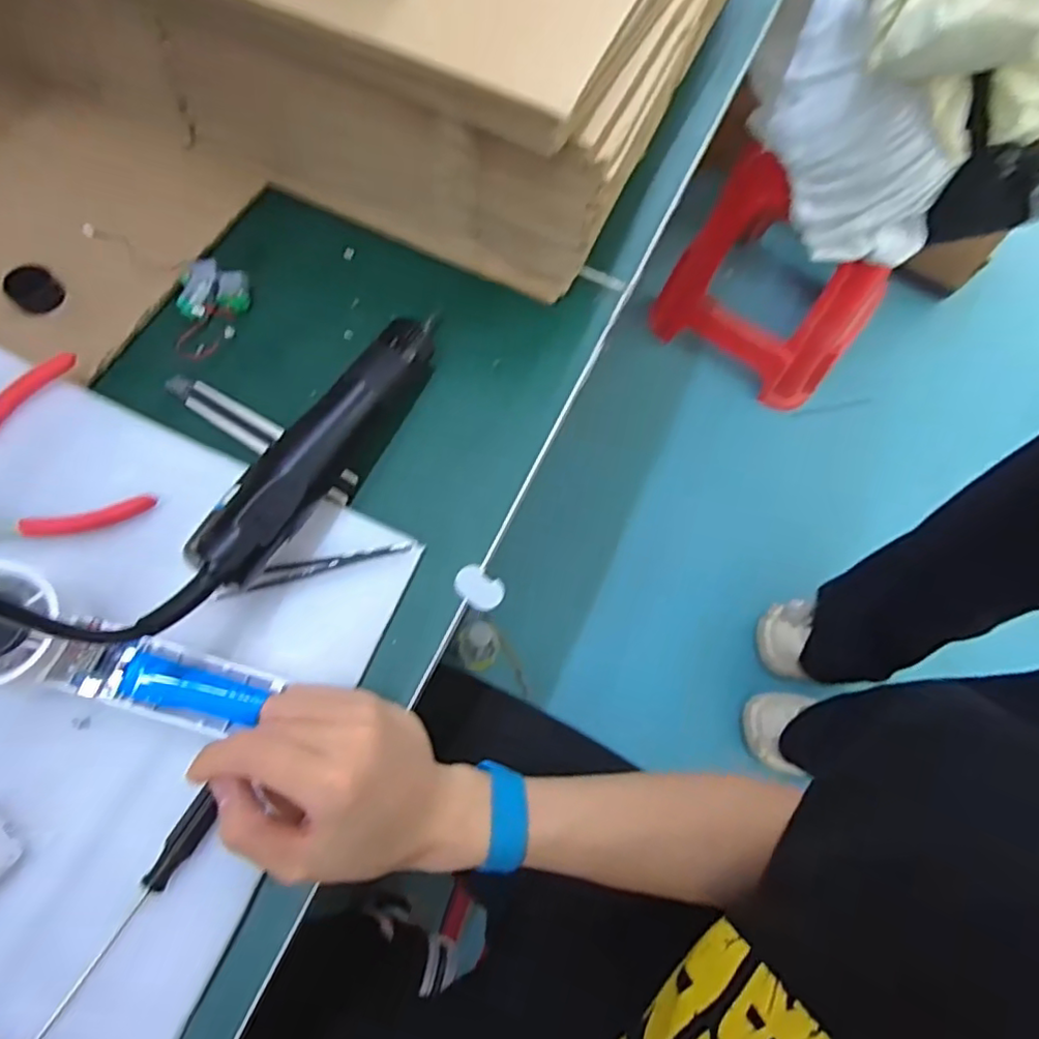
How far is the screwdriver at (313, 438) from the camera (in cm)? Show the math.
Edge pixels: (433, 325), (192, 567)
Real size across the line of sight ≈ 19.3 cm
Apparent size = √((433 - 192)² + (567 - 325)²) = 342 px
Focal length ≈ 630 px
Depth = focal length · real size / apparent size = 630 · 19.3 / 342 = 35.6 cm
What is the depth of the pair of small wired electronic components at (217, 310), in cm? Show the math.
Edge pixels: (203, 258), (203, 358)
Real size across the line of sight ≈ 6.7 cm
Apparent size = 358 - 258 = 100 px
Depth = focal length · real size / apparent size = 630 · 6.7 / 100 = 42.2 cm
